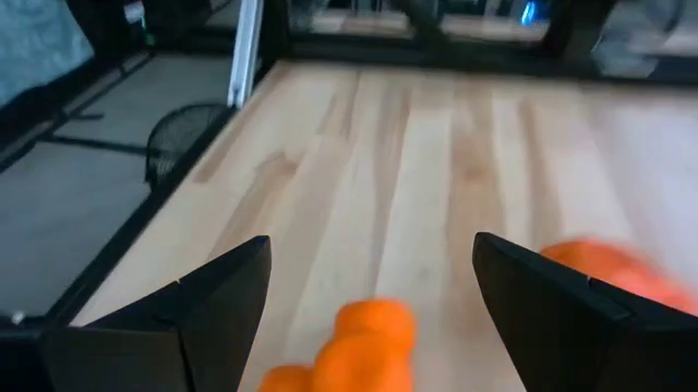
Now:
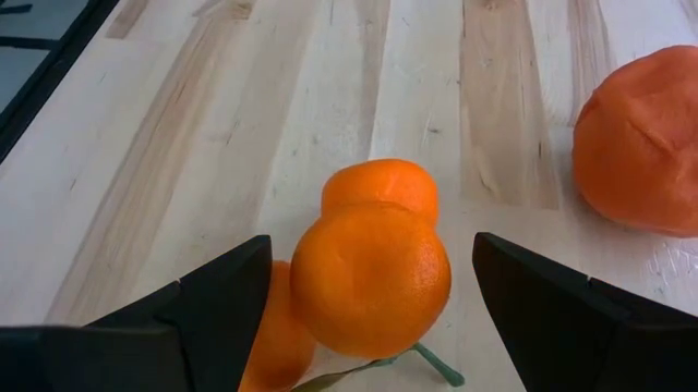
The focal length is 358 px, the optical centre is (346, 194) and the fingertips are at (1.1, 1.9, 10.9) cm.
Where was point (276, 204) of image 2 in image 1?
[304, 319]
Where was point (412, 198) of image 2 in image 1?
[395, 330]
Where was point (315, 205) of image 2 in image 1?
[330, 325]
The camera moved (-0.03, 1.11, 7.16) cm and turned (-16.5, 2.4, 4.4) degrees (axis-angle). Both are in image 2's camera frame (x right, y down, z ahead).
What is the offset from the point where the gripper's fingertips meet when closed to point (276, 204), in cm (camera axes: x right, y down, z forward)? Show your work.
Match in image 1: (304, 319)
Lens distortion: small
Without the rotation = (304, 319) rotated by (16.5, -2.4, -4.4) degrees = (297, 215)
Disparity in x = 297 - 276 = 21 px
Pixels from centre = 297 - 346 = -49 px
Depth = (focal length * move right - pixels from centre * move ahead) / disparity = (358 * (-0.03) - (-49) * 7.16) / 21 = (-10.74 - (-350.84)) / 21 = 340.1 / 21 = 16.2 cm
Right of the camera = (x - centre x) * depth / focal length = (276 - 346) * 16.2 / 358 = -3.2 cm
Down from the camera = (y - centre y) * depth / focal length = (204 - 194) * 16.2 / 358 = 0.5 cm
From the fingertips = (right, down, depth) - fingertips = (-3.2, 0.5, 16.2) - (1.1, 1.9, 10.9) = (-4.3, -1.4, 5.3) cm
Between the fingers? no
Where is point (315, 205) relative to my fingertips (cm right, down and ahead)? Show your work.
Match in image 1: (330, 325)
Lens distortion: small
Without the rotation = (330, 325) rotated by (16.5, -2.4, -4.4) degrees = (322, 218)
Disparity in y = 218 - 205 = 13 px
Pixels from centre = 218 - 194 = 24 px
Depth = (focal length * move down - pixels from centre * move ahead) / disparity = (358 * 1.11 - 24 * 7.16) / 13 = (397.38 - 171.84) / 13 = 225.54 / 13 = 17.3 cm
Right of the camera = (x - centre x) * depth / focal length = (315 - 346) * 17.3 / 358 = -1.5 cm
Down from the camera = (y - centre y) * depth / focal length = (205 - 194) * 17.3 / 358 = 0.5 cm
From the fingertips = (right, down, depth) - fingertips = (-1.5, 0.5, 17.3) - (1.1, 1.9, 10.9) = (-2.6, -1.4, 6.4) cm
Between the fingers? no
